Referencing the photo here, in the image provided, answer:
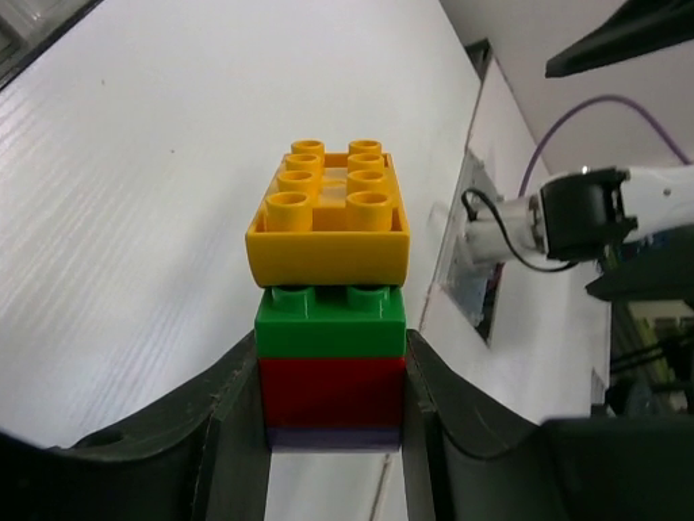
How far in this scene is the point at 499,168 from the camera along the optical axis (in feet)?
2.321

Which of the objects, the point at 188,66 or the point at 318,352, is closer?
the point at 318,352

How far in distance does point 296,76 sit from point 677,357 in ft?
10.031

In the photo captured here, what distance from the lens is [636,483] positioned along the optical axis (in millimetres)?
30

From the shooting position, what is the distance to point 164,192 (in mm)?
304

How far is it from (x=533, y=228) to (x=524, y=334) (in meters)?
0.204

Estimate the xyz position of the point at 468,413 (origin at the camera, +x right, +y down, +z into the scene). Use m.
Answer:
(0.020, 0.024, 0.084)

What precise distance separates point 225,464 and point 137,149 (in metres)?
0.248

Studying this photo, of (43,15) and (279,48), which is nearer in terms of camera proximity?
(43,15)

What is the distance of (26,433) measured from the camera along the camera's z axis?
0.229 metres

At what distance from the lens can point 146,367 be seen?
277 mm

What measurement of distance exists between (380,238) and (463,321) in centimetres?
47.3

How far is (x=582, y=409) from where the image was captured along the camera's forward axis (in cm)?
83.0

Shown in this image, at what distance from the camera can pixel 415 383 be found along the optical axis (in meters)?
0.100

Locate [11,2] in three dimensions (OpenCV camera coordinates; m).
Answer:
(-0.159, -0.122, 0.256)

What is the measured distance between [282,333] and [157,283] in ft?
0.661

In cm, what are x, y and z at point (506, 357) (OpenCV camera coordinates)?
(19.2, 11.7, 62.9)

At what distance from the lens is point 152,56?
313 mm

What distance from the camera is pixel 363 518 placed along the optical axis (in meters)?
0.388

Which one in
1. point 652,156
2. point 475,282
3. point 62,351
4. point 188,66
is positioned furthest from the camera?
point 652,156

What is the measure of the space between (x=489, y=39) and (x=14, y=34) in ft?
2.042

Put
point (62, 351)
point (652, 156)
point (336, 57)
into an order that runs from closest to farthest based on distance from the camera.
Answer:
point (62, 351)
point (336, 57)
point (652, 156)

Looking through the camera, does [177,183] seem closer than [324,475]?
Yes
